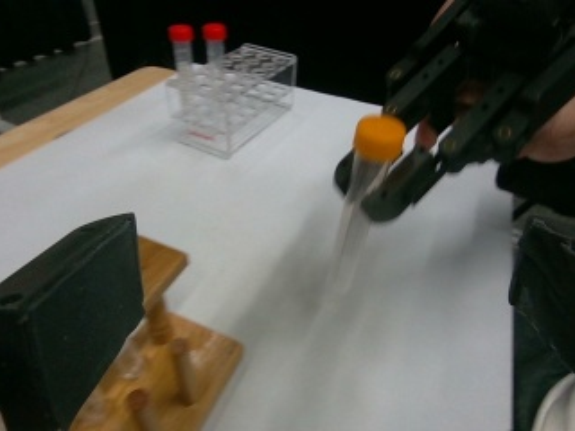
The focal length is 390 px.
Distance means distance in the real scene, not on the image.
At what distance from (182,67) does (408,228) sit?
0.286 m

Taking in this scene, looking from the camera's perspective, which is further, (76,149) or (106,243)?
(76,149)

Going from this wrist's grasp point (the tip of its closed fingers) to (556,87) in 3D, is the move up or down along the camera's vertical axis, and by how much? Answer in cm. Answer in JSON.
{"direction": "up", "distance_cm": 6.0}

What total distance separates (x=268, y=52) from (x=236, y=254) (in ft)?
0.983

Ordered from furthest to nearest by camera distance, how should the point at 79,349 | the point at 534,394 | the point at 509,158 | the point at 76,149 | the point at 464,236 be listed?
the point at 76,149, the point at 464,236, the point at 534,394, the point at 509,158, the point at 79,349

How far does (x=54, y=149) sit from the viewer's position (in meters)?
0.437

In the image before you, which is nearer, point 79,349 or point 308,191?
point 79,349

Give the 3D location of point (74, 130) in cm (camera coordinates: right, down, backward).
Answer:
(-25.9, -10.4, -47.4)

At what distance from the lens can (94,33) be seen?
2.489 metres

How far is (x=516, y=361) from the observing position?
0.955 feet

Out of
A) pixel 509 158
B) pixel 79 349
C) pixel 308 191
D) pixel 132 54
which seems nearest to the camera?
pixel 79 349

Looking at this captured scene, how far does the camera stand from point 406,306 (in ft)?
0.985

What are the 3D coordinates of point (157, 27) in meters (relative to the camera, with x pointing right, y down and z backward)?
(-0.418, -0.602, -1.249)

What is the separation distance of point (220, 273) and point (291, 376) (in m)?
0.103

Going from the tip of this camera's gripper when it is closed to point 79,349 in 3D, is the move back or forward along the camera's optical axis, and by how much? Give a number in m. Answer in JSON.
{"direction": "back", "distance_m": 0.047}

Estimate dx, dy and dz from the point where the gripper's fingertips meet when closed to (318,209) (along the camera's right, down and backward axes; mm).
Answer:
(21, -14, -270)

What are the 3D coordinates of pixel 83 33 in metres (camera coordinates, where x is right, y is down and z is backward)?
(-1.231, -1.101, -2.347)

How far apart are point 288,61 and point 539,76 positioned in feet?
1.227

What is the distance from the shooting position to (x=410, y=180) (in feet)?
0.563

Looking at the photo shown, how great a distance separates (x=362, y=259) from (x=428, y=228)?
8.1cm

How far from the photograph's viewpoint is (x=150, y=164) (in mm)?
427

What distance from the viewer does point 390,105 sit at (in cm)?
18.8

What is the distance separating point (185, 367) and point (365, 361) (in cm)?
12.6

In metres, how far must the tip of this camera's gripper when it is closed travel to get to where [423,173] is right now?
0.082

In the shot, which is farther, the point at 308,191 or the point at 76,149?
the point at 76,149

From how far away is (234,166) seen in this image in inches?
16.96

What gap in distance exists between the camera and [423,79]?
189 mm
